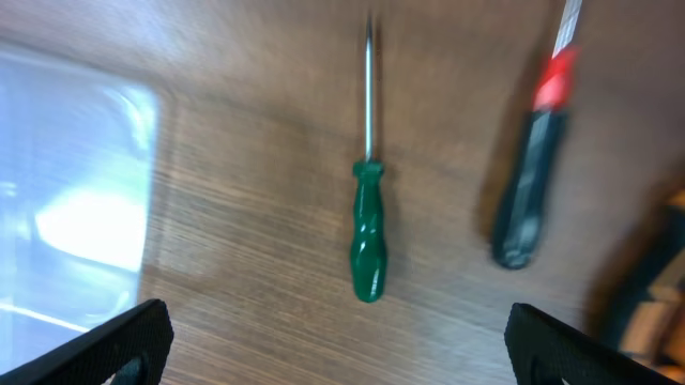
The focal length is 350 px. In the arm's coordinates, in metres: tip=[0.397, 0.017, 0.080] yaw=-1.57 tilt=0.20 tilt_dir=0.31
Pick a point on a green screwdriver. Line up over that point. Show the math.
Green screwdriver: pixel (367, 255)
Going straight down, the gripper lands at: (349, 224)
Error right in the picture ≈ 0.009 m
Error up in the picture ≈ -0.014 m
Picture right, in the arm's axes = (cos(yaw), sin(yaw)) = (cos(-1.57), sin(-1.57)) = (0.001, -1.000)
Picture up, in the arm's axes = (-sin(yaw), cos(yaw)) = (1.000, 0.001)
Move = error right × picture right + error up × picture up = 0.009 × (0.001, -1.000) + (-0.014) × (1.000, 0.001) = (-0.014, -0.009) m
Target = tip + move = (0.397, 0.017) + (-0.014, -0.009) = (0.383, 0.008) m
Length of the move = √((-0.014)² + (-0.009)²) = 0.017 m
Already lined up (within 0.02 m)? 0.017 < 0.02, so yes
